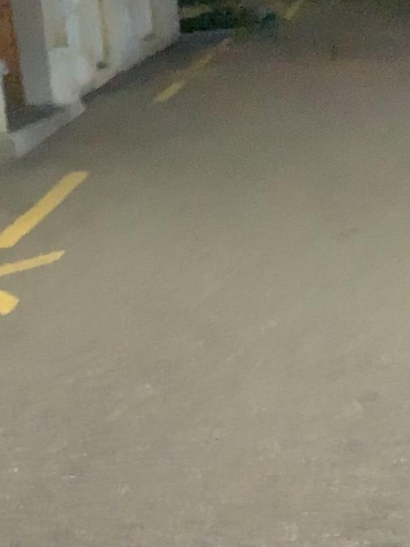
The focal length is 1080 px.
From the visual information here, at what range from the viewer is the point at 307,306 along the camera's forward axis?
4.49 m

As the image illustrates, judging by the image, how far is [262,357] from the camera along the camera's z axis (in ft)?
13.2

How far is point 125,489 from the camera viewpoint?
3.12 meters

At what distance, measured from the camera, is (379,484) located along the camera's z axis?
3.05 metres

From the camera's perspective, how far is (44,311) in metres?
4.60

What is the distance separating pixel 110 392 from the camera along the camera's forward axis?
3.79 m
